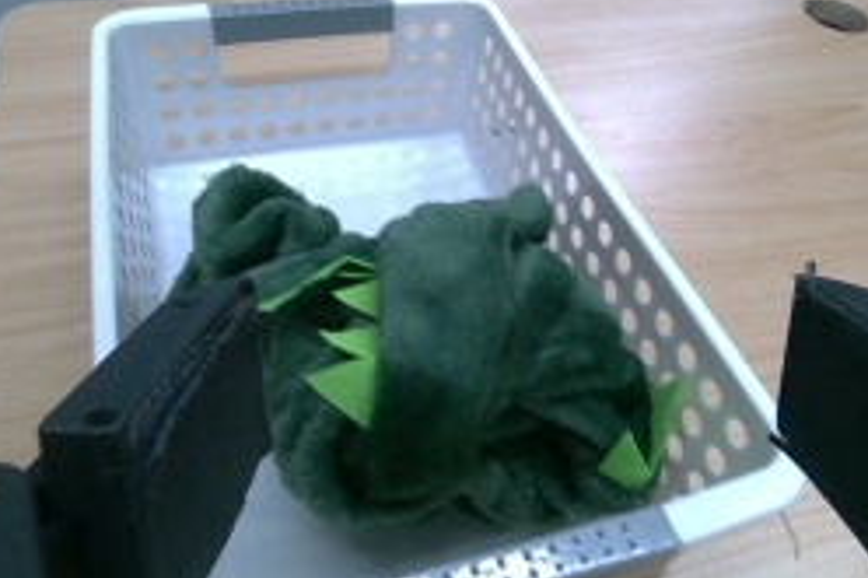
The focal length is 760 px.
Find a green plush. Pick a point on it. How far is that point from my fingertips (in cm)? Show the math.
Where the fingertips would meet: at (509, 331), depth ≈ 11.4 cm
Green plush: at (456, 394), depth ≈ 18.7 cm
Ahead = object depth − fingertip depth = 18.7 − 11.4 = 7.3 cm
Right of the fingertips ≈ -0.7 cm
Down from the fingertips ≈ 2.0 cm
Distance = √(ahead² + right² + down²) = √(7.3² + (-0.7)² + 2.0²) = 7.6 cm
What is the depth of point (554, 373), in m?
0.211
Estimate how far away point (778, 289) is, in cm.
34.5
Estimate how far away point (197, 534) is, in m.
0.077
